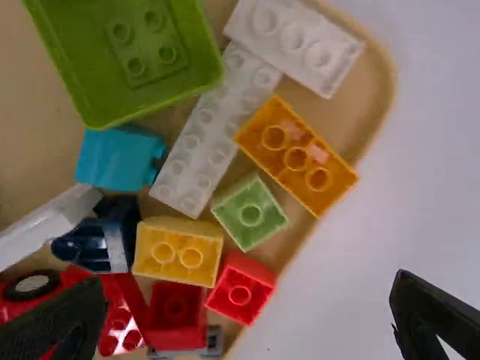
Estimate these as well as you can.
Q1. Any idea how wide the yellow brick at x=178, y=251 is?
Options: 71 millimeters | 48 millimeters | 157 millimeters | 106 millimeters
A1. 48 millimeters

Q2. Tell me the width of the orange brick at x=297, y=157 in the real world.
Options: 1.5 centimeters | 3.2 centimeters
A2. 3.2 centimeters

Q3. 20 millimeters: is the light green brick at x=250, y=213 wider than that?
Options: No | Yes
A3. Yes

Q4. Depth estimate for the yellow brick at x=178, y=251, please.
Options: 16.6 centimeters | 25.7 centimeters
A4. 16.6 centimeters

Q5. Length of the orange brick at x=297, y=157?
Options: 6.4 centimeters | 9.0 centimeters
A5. 6.4 centimeters

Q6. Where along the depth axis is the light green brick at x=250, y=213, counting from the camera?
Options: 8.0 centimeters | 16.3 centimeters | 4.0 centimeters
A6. 16.3 centimeters

